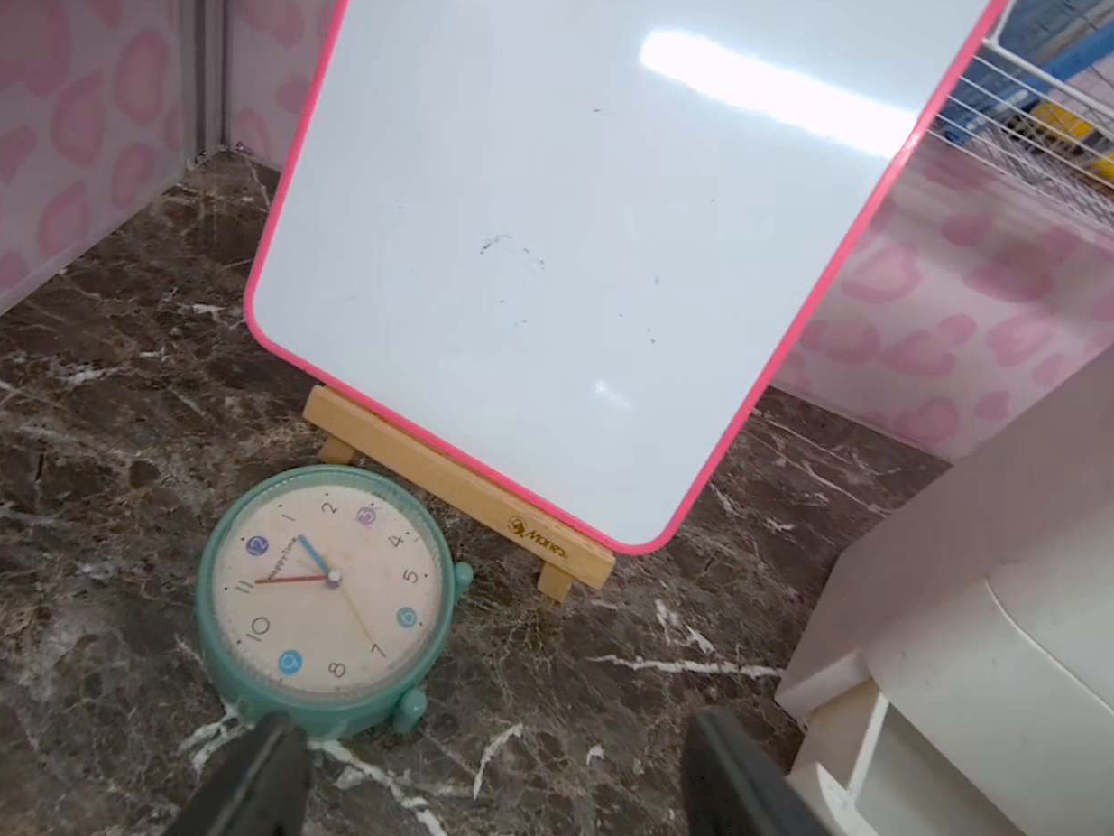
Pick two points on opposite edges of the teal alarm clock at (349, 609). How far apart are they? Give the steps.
Real span: about 12.0 cm
Opposite edges: (202, 557), (444, 644)
Apparent span = sqrt((444 - 202)^2 + (644 - 557)^2) = 257 px
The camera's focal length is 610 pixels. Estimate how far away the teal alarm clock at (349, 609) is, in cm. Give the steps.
Depth = focal length * real span / apparent span = 610 * 12.0 / 257 = 28.5 cm
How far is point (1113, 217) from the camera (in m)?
0.372
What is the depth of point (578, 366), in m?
0.305
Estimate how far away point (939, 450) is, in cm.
63.3
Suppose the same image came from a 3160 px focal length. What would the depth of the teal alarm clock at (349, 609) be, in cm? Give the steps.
Depth = focal length * real span / apparent span = 3160 * 12.0 / 257 = 147.5 cm
